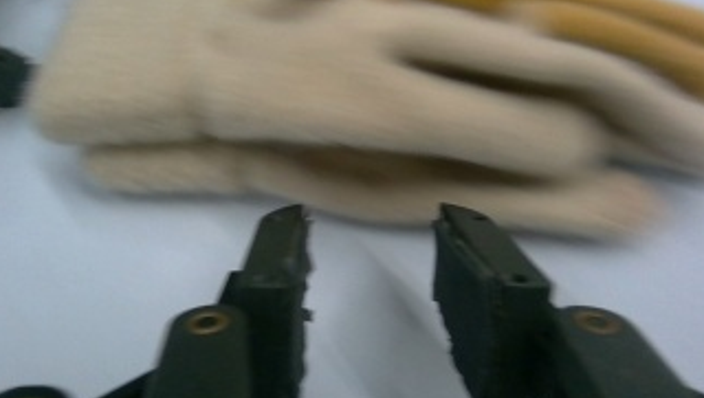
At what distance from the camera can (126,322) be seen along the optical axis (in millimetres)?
123

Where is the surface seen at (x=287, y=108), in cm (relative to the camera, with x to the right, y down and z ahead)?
(-1.6, -2.2, 11.9)

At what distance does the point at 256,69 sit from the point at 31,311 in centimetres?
8.9

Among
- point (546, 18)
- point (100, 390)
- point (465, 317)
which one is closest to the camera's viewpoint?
point (465, 317)

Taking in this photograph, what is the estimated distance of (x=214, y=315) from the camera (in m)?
0.068

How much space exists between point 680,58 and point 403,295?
0.333 feet

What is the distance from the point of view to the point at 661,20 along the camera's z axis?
0.470ft

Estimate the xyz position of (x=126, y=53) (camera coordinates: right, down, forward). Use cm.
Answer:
(-6.5, -4.2, 13.6)

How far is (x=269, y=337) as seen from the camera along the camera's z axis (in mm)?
70

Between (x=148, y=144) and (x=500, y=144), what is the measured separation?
0.098 m

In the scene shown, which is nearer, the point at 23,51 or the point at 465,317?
the point at 465,317

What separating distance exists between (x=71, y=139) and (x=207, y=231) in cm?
4.7

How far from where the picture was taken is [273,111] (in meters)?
0.119

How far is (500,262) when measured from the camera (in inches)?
2.90

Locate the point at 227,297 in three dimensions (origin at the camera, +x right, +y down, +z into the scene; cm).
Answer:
(-2.0, 1.6, 7.4)

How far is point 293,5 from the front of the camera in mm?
130

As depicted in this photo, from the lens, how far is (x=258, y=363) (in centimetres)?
7.1

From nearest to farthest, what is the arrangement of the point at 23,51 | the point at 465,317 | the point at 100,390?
1. the point at 465,317
2. the point at 100,390
3. the point at 23,51

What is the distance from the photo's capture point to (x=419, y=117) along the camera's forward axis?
0.382 feet

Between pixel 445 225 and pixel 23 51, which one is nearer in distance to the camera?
pixel 445 225

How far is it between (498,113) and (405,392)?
7.1 centimetres

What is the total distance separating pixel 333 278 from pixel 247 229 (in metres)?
0.031

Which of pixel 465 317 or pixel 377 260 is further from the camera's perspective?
pixel 377 260
